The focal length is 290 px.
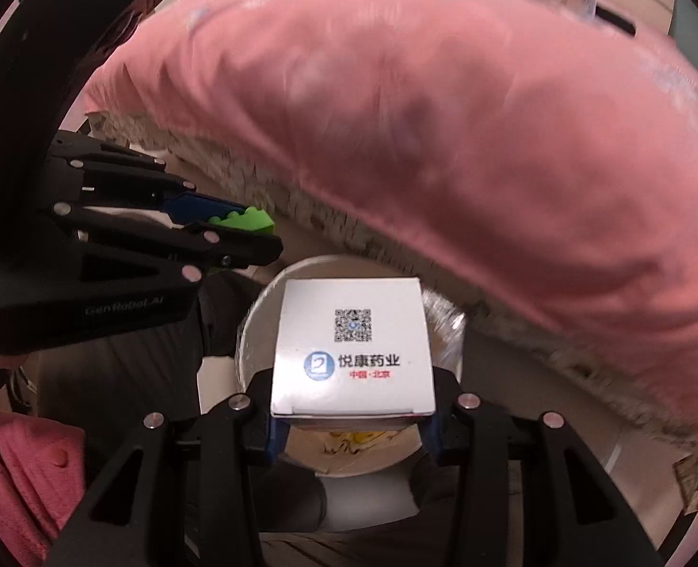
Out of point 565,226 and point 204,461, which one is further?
point 565,226

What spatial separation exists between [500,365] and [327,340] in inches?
22.58

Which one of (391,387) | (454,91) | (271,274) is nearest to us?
(391,387)

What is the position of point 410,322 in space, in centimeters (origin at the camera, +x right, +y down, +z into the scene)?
(1.8, 1.1, 8.3)

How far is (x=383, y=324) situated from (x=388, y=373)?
0.047 feet

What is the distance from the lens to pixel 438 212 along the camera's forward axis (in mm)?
188

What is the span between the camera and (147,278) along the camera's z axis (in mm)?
66

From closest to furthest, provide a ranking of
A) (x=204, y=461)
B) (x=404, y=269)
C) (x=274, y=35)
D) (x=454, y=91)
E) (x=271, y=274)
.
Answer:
(x=204, y=461) → (x=454, y=91) → (x=274, y=35) → (x=404, y=269) → (x=271, y=274)

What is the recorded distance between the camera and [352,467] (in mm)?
277

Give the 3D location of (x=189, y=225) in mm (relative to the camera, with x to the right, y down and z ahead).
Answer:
(-66, -23, 106)

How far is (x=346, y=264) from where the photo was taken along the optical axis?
13.74 inches

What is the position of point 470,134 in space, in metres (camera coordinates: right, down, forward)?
(0.068, -0.083, 0.138)

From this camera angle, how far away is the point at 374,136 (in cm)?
17.0

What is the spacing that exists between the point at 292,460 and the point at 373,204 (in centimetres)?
26.5

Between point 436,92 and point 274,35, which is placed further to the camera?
point 274,35

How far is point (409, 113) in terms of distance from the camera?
0.149 m

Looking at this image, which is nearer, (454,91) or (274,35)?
(454,91)

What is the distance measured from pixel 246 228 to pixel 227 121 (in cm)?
17.1

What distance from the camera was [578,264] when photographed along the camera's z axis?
0.440 feet

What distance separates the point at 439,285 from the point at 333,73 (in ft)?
0.765

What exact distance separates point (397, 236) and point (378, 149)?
0.246 feet

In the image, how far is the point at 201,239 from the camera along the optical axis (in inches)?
3.86

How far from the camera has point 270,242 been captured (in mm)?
141
